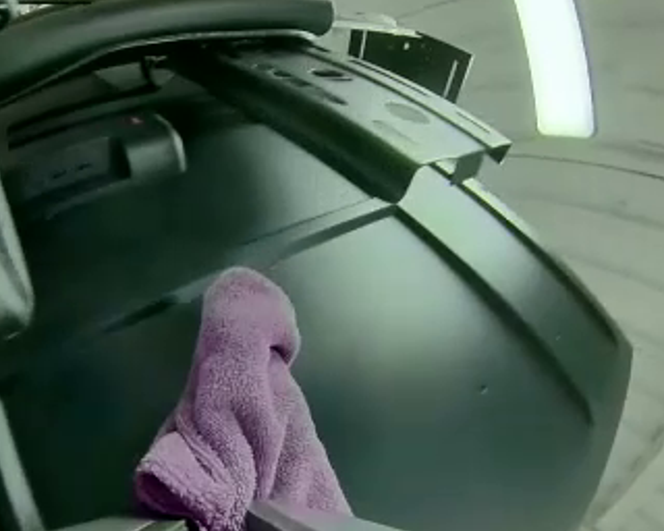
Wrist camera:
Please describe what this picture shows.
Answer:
The picture shows a gripper holding a purple cloth against a large, dark, smooth panel, with a bright elongated light against a pale background.
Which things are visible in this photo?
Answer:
A purple cloth, gripper jaws, a large dark panel with a metal bracket, and a bright light are visible.
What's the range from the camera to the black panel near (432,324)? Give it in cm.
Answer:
Roughly 21.1cm.
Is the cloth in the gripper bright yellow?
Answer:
No, the cloth is purple.
